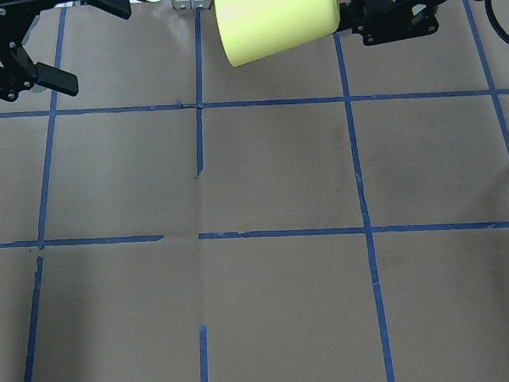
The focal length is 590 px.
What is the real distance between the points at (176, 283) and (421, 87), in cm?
52.1
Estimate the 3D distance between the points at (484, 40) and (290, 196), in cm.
44.9
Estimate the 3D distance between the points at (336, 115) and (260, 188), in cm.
18.4
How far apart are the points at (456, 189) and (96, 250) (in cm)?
55.1
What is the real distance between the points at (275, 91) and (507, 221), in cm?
40.9
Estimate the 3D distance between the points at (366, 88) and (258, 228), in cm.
31.7
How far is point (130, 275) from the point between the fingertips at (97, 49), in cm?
42.4
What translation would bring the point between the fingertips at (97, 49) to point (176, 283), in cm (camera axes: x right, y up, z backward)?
5.9, -21.8, -36.3
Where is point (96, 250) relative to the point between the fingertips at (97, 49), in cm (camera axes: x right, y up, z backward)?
-6.2, -17.1, -38.7
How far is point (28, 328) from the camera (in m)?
0.838
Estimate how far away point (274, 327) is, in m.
0.822
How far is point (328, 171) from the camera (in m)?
0.916
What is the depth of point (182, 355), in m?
0.809
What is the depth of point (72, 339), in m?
0.830
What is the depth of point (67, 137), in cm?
97.3
